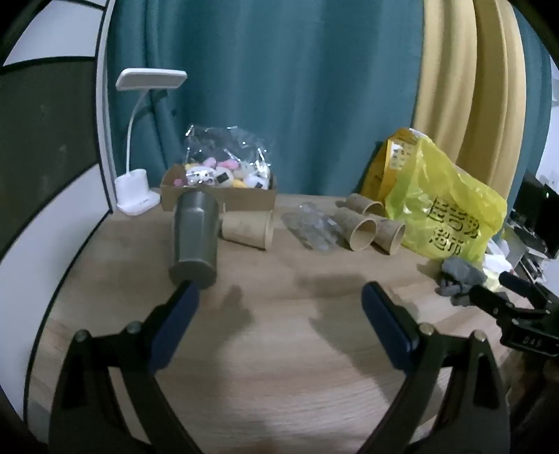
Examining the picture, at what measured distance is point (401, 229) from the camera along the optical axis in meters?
0.424

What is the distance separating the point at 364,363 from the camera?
0.741ft

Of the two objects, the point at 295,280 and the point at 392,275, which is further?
the point at 392,275

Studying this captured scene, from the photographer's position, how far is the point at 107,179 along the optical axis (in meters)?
0.374

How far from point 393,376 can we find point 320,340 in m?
0.121

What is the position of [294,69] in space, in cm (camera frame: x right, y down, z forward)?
(3.7, -37.3, 41.1)

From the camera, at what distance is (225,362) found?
213 millimetres

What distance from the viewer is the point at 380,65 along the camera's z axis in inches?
15.25

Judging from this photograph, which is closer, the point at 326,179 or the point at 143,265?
the point at 143,265

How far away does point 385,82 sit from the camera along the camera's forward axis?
1.379ft

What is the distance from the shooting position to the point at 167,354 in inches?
2.59

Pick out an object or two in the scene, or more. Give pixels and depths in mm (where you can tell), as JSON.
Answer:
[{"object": "yellow plastic bag", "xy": [436, 195], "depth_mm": 409}, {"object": "round wooden table", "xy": [280, 366], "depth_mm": 219}, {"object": "dark metal cup", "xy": [196, 237], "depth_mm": 284}, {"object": "clear plastic cup", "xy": [312, 226]}, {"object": "white desk lamp", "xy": [136, 188], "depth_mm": 422}, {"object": "brown paper cup", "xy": [247, 229], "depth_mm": 360}]

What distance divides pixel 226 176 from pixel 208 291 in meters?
0.242

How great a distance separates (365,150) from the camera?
1.720ft

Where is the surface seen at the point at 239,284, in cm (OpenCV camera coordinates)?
(-6.1, 8.8, 31.9)

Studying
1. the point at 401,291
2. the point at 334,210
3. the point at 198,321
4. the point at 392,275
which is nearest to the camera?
the point at 198,321

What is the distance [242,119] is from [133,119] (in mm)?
264

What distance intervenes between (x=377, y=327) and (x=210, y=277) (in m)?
0.240
